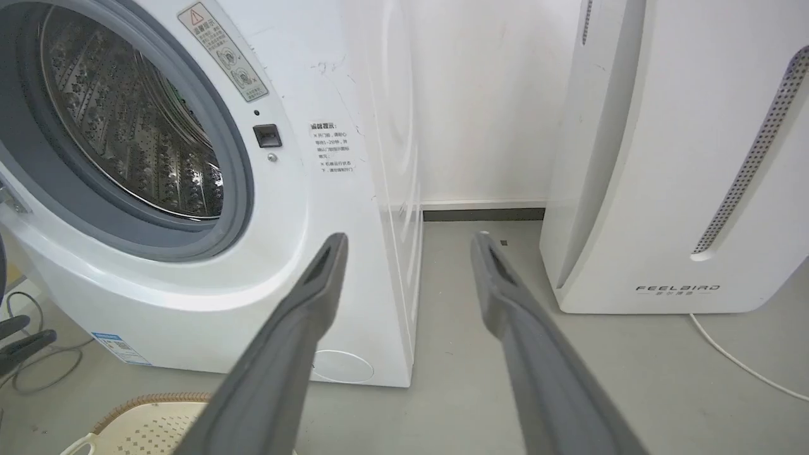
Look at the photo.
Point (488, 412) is 0.0 cm above the floor.
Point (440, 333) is 0.0 cm above the floor.
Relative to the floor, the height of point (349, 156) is 46.7 cm.
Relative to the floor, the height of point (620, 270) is 15.5 cm.
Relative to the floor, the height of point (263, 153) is 46.6 cm.
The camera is 58.4 cm above the floor.
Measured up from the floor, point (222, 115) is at 50.6 cm.
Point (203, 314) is 22.5 cm above the floor.
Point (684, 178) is 34.3 cm above the floor.
